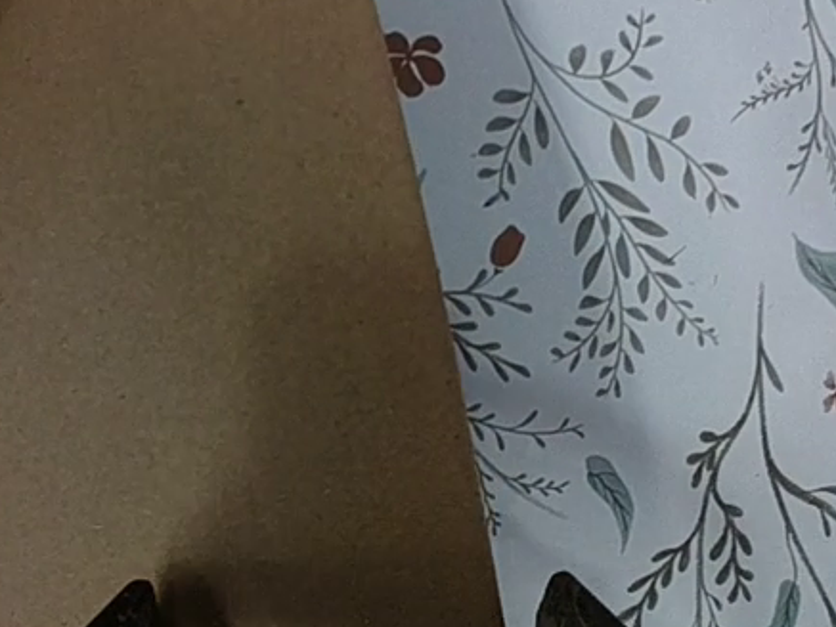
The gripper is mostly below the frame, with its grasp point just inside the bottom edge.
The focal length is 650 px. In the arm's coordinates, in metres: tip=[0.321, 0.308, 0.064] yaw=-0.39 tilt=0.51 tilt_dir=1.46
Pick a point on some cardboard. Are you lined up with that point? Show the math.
Cardboard: at (123, 333)
Spot straight below the gripper: (349, 614)
Gap right in the image: about -0.034 m
Gap up in the image: about 0.046 m
Image right, in the arm's axes = (cos(yaw), sin(yaw)) = (cos(-0.39), sin(-0.39)) = (0.925, -0.380)
Image up, in the arm's axes = (-sin(yaw), cos(yaw)) = (0.380, 0.925)
Move = gap right * image right + gap up * image up = -0.034 * (0.925, -0.380) + 0.046 * (0.380, 0.925) = (-0.014, 0.055) m
Target = tip + move = (0.321, 0.308) + (-0.014, 0.055) = (0.307, 0.363) m
Distance to move = sqrt((-0.014)^2 + 0.055^2) = 0.057 m
Lined up (within 0.02 m)? 0.057 >= 0.02, so no
